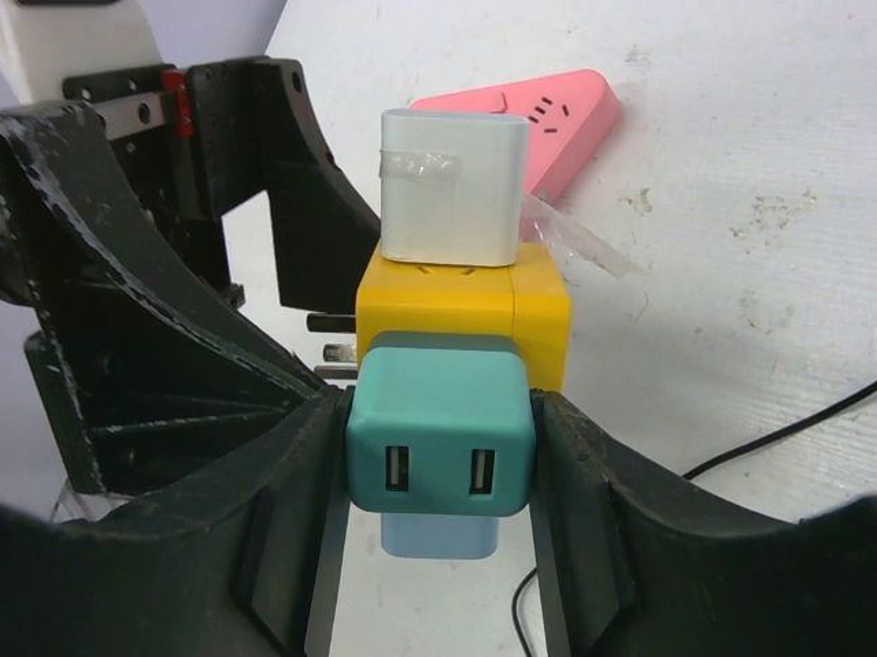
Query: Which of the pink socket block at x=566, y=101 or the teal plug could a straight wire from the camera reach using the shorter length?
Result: the teal plug
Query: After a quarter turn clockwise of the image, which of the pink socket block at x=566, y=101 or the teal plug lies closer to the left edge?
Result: the teal plug
